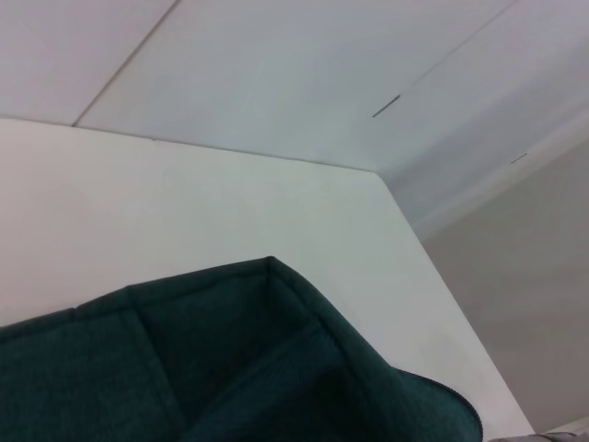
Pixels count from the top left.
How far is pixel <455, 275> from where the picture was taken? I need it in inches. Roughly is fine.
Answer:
Estimated at 61 in.
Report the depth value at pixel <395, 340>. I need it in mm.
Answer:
Approximately 653 mm.
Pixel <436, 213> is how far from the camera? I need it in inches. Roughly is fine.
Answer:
It's 54 in away.
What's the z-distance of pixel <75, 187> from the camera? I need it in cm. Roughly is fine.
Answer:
Approximately 42 cm.
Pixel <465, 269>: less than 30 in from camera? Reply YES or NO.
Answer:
NO
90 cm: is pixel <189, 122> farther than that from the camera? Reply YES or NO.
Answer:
NO
